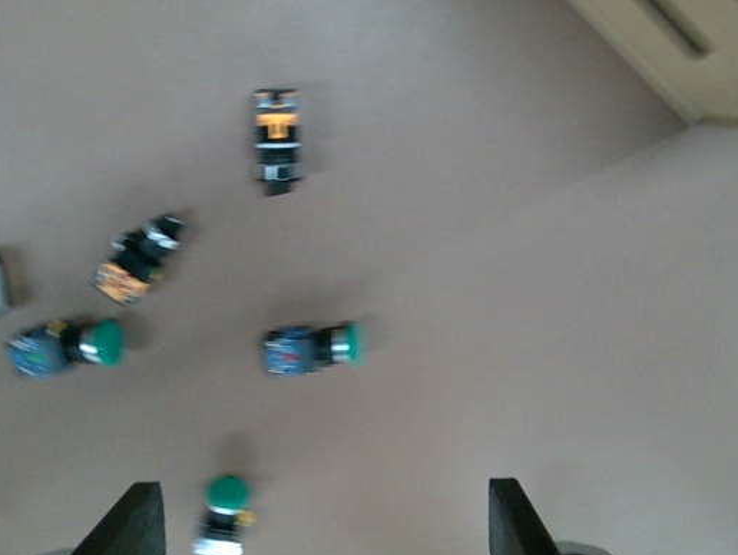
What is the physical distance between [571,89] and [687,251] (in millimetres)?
189

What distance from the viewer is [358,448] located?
528mm

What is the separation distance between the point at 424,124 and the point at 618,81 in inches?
6.30

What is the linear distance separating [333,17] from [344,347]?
0.835 feet

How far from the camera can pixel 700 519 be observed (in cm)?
61.2

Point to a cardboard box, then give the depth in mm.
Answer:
[704,15], 325 mm

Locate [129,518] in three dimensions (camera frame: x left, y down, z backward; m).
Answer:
(0.056, 0.056, -0.126)

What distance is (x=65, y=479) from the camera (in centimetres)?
50.1

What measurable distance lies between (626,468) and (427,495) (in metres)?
0.213

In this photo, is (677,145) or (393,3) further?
(677,145)

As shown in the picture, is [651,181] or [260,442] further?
[260,442]

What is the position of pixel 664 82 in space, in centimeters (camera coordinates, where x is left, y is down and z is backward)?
(-23.3, -15.4, -43.9)

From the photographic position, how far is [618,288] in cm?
50.6

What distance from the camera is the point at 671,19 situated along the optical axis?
35.3cm

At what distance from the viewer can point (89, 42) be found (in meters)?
0.391

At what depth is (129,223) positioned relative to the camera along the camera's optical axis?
0.435 m

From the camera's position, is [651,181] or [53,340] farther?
[651,181]

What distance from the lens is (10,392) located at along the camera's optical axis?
0.467 m
